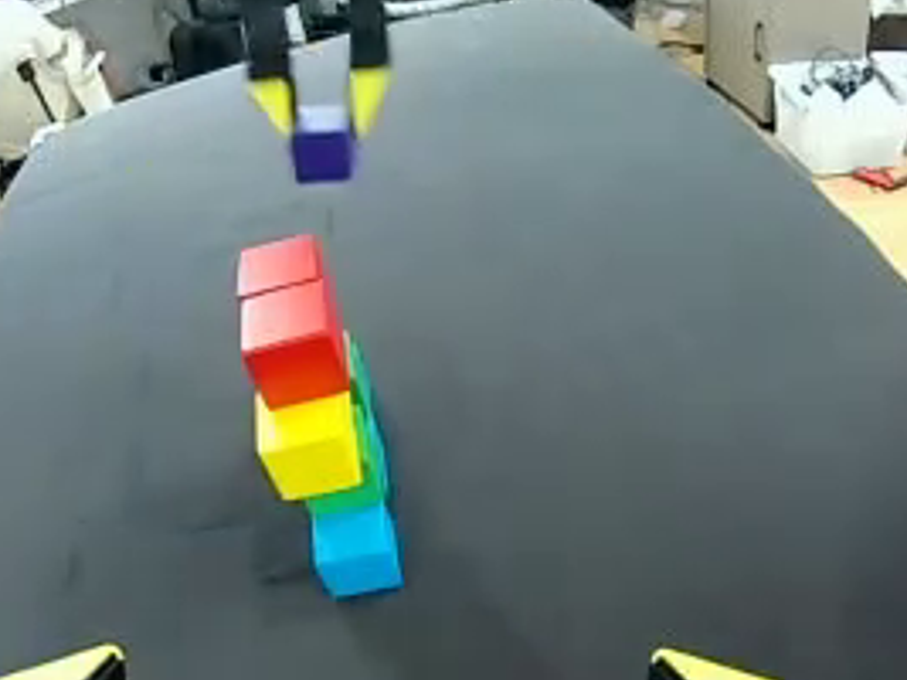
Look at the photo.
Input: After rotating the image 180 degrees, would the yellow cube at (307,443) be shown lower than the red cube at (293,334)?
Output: no
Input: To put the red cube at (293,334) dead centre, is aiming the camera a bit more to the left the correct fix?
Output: yes
